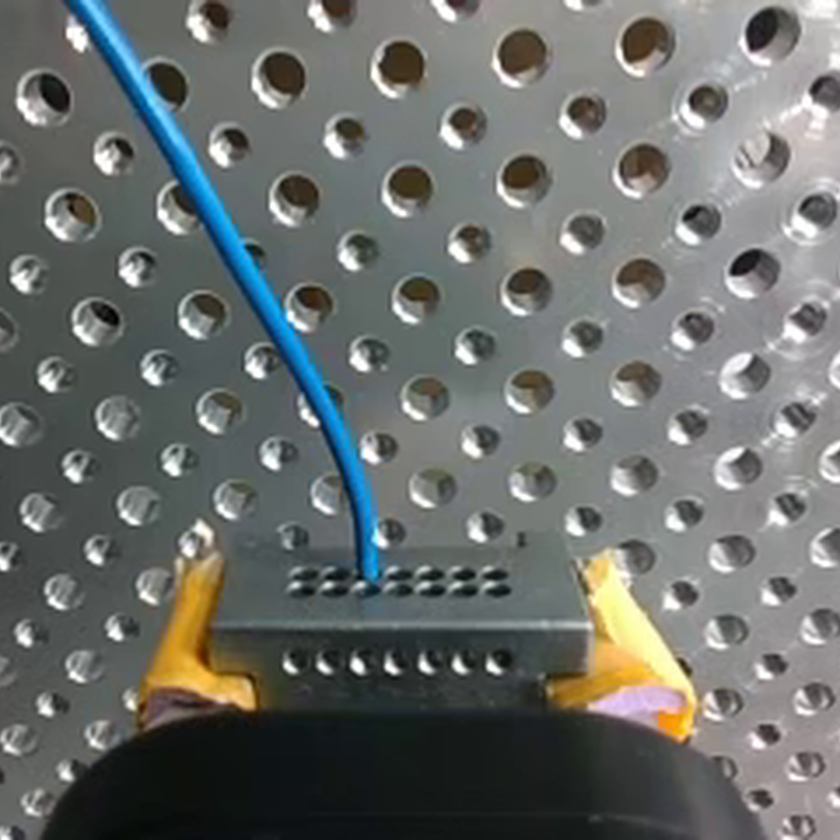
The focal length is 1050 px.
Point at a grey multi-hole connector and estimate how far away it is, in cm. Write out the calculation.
Position in the image: (446, 638)
Edges: (215, 621), (589, 621)
Apparent span = 589 − 215 = 374 px
Real span ≈ 4.1 cm
Depth = focal length × real span / apparent span = 1050 × 4.1 / 374 = 11.5 cm
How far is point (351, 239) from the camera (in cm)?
19.1
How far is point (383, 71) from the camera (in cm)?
17.9
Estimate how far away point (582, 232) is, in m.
0.190
